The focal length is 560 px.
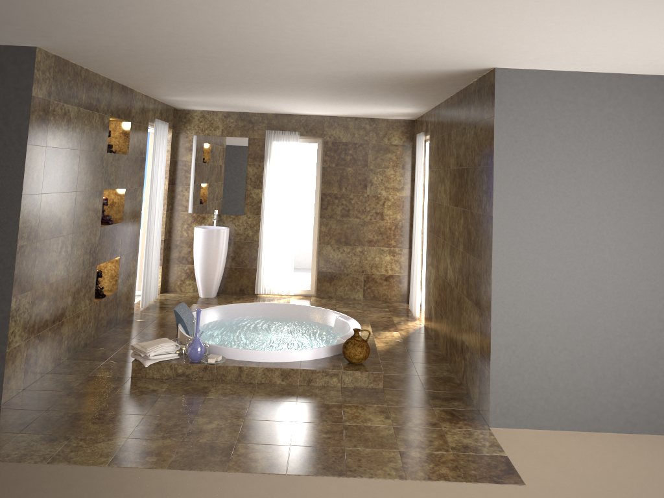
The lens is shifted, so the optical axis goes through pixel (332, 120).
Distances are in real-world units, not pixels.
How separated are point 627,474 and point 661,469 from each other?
0.25 m

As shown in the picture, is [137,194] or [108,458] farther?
[137,194]

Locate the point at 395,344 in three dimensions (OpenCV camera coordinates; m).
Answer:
(0.64, 2.26, 5.65)

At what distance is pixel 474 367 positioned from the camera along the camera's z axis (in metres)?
4.27

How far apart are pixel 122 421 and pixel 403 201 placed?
15.8ft

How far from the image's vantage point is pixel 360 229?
773 cm

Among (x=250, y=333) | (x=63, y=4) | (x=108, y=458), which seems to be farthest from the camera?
(x=250, y=333)

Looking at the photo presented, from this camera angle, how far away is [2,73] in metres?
4.06

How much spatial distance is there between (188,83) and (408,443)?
12.0ft

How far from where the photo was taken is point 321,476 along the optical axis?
3.11 meters

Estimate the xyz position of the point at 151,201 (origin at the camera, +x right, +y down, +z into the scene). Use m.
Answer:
(-2.17, 0.98, 6.73)

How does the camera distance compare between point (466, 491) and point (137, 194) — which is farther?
point (137, 194)

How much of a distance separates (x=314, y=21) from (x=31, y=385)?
351 centimetres

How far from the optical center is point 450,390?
4.49m

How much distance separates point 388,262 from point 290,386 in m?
3.46

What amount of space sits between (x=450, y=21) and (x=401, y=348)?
3.78 meters

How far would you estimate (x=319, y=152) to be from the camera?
793 cm

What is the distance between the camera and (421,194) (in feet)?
22.6

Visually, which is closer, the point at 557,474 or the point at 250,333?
the point at 557,474

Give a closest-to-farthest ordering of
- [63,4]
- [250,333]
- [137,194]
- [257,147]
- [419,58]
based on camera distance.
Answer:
[63,4], [419,58], [250,333], [137,194], [257,147]

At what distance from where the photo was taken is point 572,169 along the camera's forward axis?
4.01 metres

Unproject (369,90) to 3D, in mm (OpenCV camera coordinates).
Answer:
(361, -287, 5418)

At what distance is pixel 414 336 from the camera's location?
5956mm
